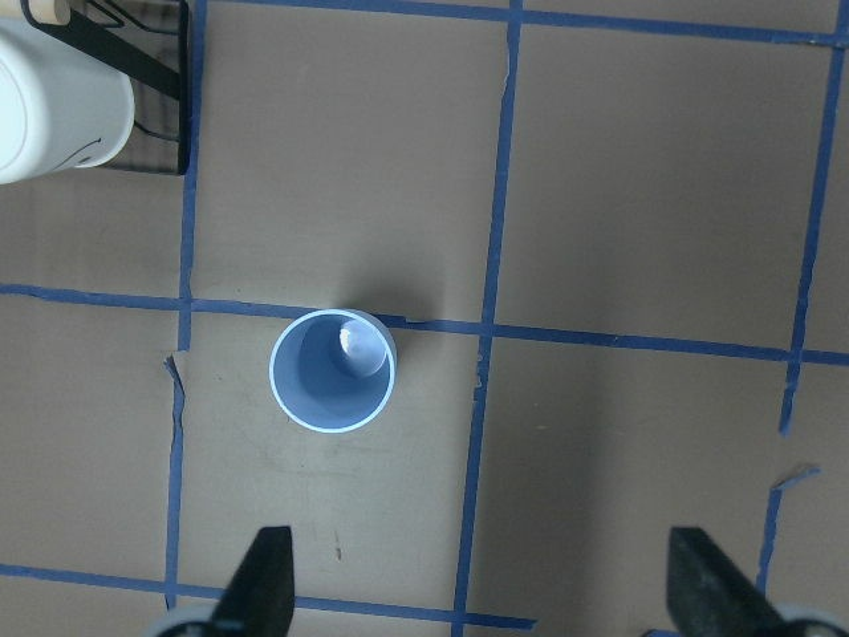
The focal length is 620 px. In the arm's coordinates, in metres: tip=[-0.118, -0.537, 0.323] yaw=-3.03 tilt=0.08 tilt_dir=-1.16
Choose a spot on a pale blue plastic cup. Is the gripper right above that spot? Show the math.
Pale blue plastic cup: at (334, 358)
Spot straight below the gripper: (457, 377)
Offset right in the image: about -0.096 m
Offset up in the image: about 0.018 m
Image right, in the arm's axes = (cos(yaw), sin(yaw)) = (cos(-3.03), sin(-3.03)) = (-0.994, -0.111)
Image up, in the arm's axes = (-sin(yaw), cos(yaw)) = (0.111, -0.994)
Move = offset right * image right + offset up * image up = -0.096 * (-0.994, -0.111) + 0.018 * (0.111, -0.994) = (0.097, -0.007) m
New position = tip + move = (-0.118, -0.537) + (0.097, -0.007) = (-0.021, -0.544) m
Distance to move = sqrt(0.097^2 + (-0.007)^2) = 0.097 m
Lined up (within 0.02 m)? 0.097 >= 0.02, so no
